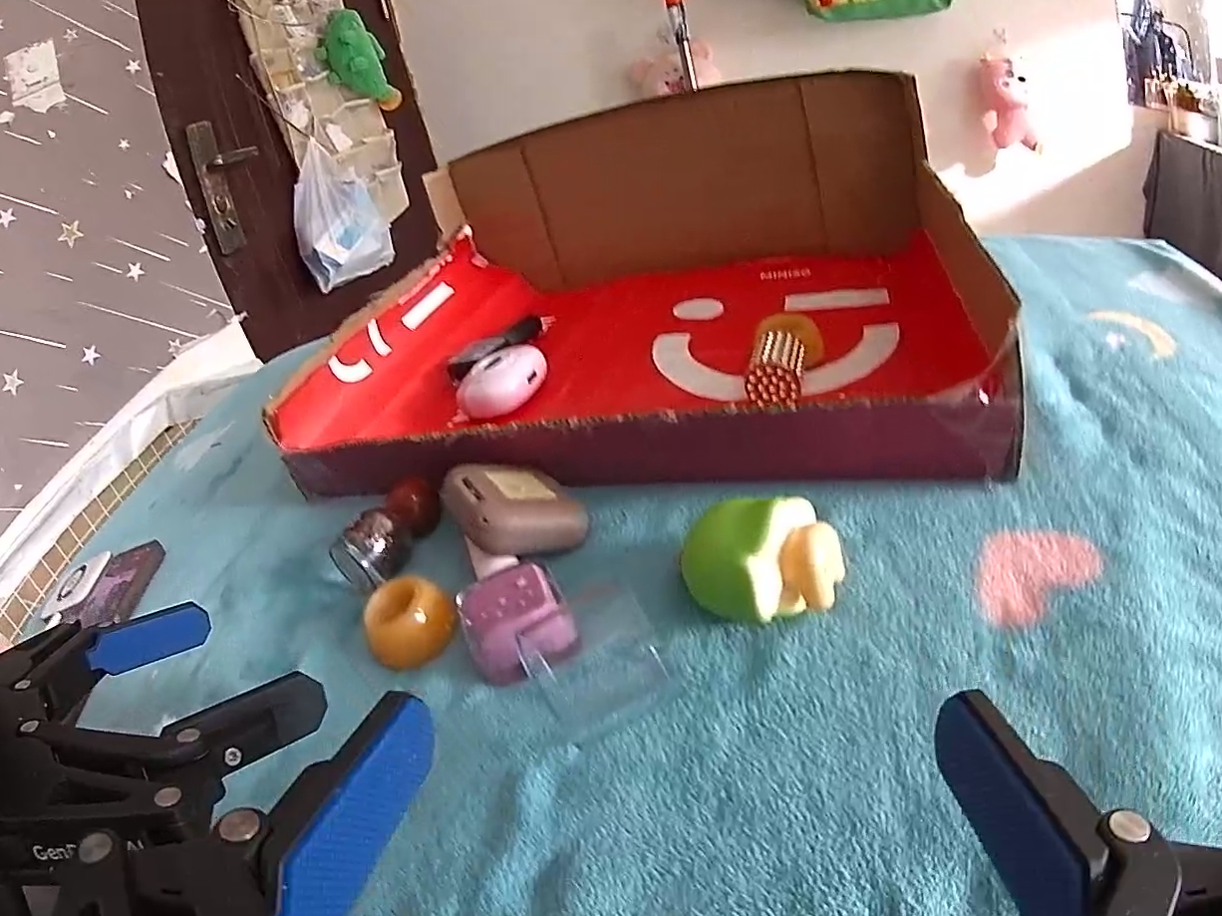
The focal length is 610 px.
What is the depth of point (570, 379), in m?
0.33
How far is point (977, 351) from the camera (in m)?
0.23
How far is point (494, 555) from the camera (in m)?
0.21
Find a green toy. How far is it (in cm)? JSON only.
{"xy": [755, 560], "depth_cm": 17.0}
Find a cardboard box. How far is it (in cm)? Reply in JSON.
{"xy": [781, 191], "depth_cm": 38.0}
